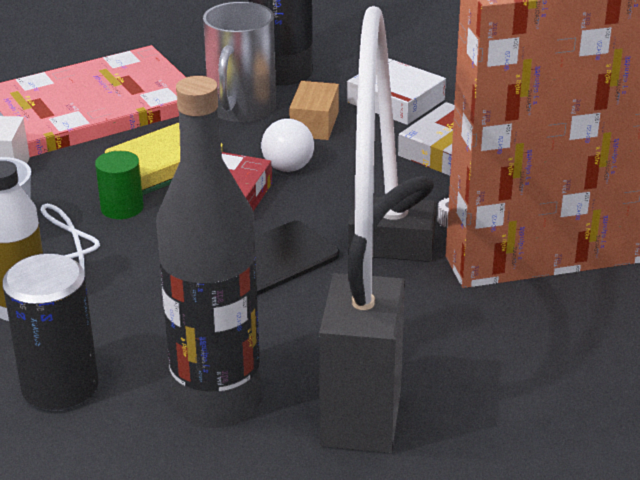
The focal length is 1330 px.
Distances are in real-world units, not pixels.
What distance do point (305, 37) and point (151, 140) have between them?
254 mm

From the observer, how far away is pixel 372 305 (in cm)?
104.4

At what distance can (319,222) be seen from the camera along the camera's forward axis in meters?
1.364

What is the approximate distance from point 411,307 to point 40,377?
1.152 ft

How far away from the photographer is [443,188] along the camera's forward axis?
1.416 metres

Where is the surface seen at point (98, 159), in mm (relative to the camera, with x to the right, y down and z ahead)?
(-226, -82, 1361)

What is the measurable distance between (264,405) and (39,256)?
8.93 inches

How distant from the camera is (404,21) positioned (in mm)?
1757

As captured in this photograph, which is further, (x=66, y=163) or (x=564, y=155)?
(x=66, y=163)

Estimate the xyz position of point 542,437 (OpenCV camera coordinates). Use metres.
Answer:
(0.184, 0.163, 1.099)

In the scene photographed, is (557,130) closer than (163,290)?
No

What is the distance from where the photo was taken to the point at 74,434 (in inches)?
43.51

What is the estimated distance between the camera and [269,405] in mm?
1133

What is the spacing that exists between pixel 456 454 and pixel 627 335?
22.8 cm

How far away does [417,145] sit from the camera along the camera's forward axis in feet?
4.745

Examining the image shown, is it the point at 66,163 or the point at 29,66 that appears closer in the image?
the point at 66,163

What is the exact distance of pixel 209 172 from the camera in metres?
0.996

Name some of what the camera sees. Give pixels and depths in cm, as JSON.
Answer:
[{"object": "can", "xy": [51, 331], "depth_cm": 107.7}, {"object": "cylinder", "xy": [119, 184], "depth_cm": 134.7}]
